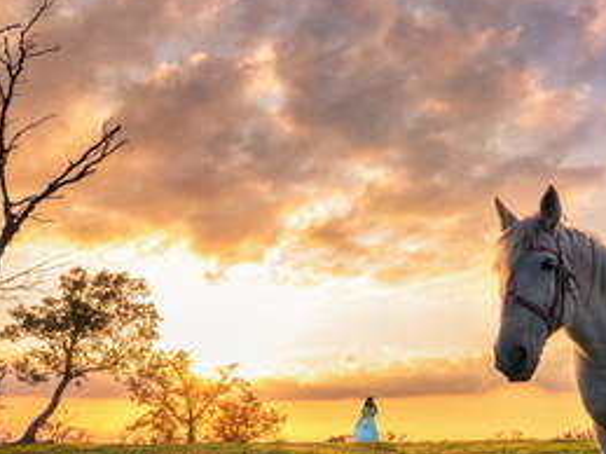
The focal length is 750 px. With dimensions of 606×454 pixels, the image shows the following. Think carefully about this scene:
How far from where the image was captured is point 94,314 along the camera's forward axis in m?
37.5

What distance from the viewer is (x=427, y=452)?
2289cm

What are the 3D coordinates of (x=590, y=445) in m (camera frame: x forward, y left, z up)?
(22.28, -8.62, -6.52)

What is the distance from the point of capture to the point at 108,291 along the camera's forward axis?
37.8 metres

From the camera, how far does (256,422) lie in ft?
145

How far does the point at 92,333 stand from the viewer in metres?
37.7

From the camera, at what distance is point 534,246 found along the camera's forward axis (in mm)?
6181

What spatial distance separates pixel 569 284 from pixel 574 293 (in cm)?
11

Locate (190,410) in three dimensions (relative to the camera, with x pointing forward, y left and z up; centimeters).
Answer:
(4338, 631, -1046)

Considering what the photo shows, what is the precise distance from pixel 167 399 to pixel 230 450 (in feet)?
63.6

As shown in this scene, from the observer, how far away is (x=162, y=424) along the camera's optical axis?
43.0m

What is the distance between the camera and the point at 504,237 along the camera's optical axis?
20.8 feet

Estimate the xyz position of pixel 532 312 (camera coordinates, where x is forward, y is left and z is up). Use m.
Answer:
(5.92, -1.84, -0.68)

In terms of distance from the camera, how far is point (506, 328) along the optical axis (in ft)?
19.4
